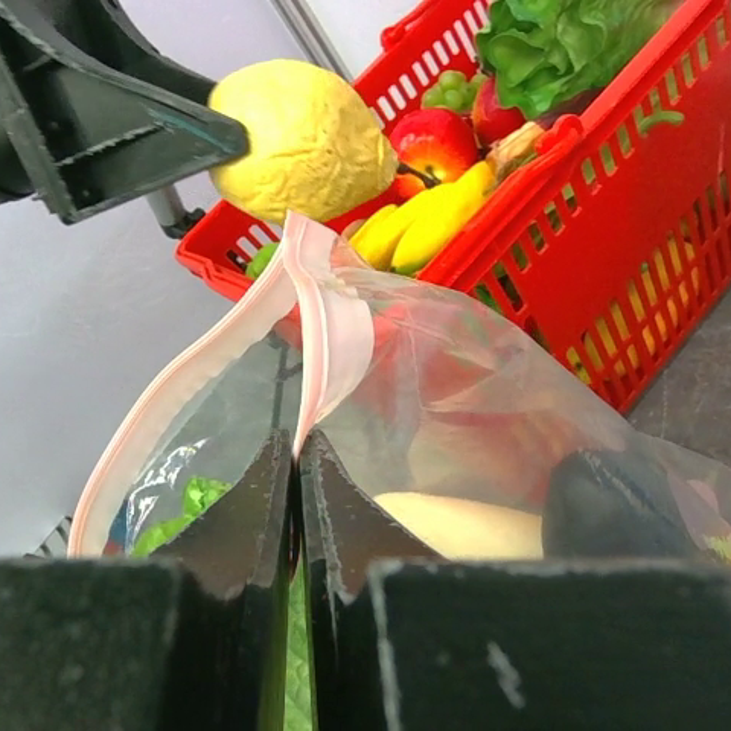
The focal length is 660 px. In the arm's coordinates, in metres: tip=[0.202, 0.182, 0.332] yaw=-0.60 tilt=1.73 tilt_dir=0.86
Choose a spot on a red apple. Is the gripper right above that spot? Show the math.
Red apple: pixel (433, 137)
Going straight down, the gripper lands: below the image
Error right in the image ≈ 0.037 m
Error up in the image ≈ 0.415 m
Image right, in the arm's axes = (cos(yaw), sin(yaw)) = (cos(-0.60), sin(-0.60)) = (0.825, -0.565)
Image up, in the arm's axes = (-sin(yaw), cos(yaw)) = (0.565, 0.825)
Move = error right · image right + error up · image up = 0.037 · (0.825, -0.565) + 0.415 · (0.565, 0.825) = (0.265, 0.321) m
New position = tip + move = (0.202, 0.182) + (0.265, 0.321) = (0.467, 0.503) m
Length of the move = √(0.265² + 0.321²) = 0.416 m
Lined up (within 0.02 m)? 0.416 ≥ 0.02, so no
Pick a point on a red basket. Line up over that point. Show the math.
Red basket: pixel (603, 250)
Going straight down, the gripper lands: below the image
Error right in the image ≈ 0.099 m
Error up in the image ≈ 0.243 m
Image right, in the arm's axes = (cos(yaw), sin(yaw)) = (cos(-0.60), sin(-0.60)) = (0.825, -0.565)
Image up, in the arm's axes = (-sin(yaw), cos(yaw)) = (0.565, 0.825)
Move = error right · image right + error up · image up = 0.099 · (0.825, -0.565) + 0.243 · (0.565, 0.825) = (0.219, 0.145) m
New position = tip + move = (0.202, 0.182) + (0.219, 0.145) = (0.421, 0.327) m
Length of the move = √(0.219² + 0.145²) = 0.263 m
Lined up to begin with (within 0.02 m)? 0.263 ≥ 0.02, so no
